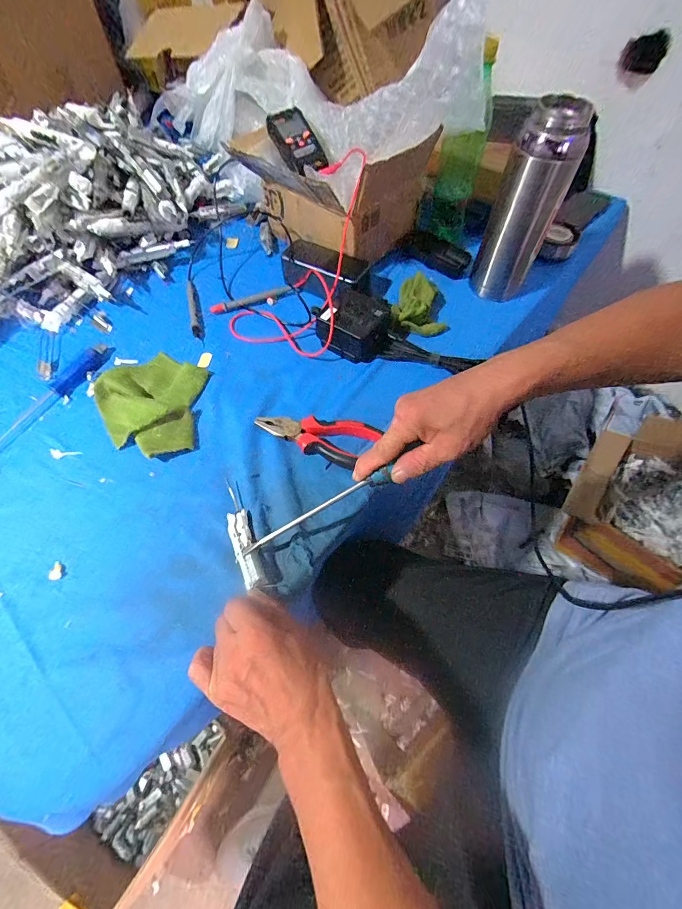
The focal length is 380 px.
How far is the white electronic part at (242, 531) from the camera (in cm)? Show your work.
Edge pixels: (228, 484), (254, 589)
Actual size ≈ 11.1 cm
Apparent size = √((254 - 228)² + (589 - 484)²) = 108 px
Distance = focal length · actual size / apparent size = 380 · 11.1 / 108 = 39.1 cm
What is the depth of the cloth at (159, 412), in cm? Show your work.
Edge pixels: (92, 385), (206, 385)
Actual size ≈ 14.2 cm
Apparent size = 206 - 92 = 114 px
Distance = focal length · actual size / apparent size = 380 · 14.2 / 114 = 47.3 cm
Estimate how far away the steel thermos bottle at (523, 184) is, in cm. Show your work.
Edge pixels: (572, 96), (483, 299)
Actual size ≈ 28.6 cm
Apparent size = √((572 - 483)² + (299 - 96)²) = 222 px
Distance = focal length · actual size / apparent size = 380 · 28.6 / 222 = 49.0 cm
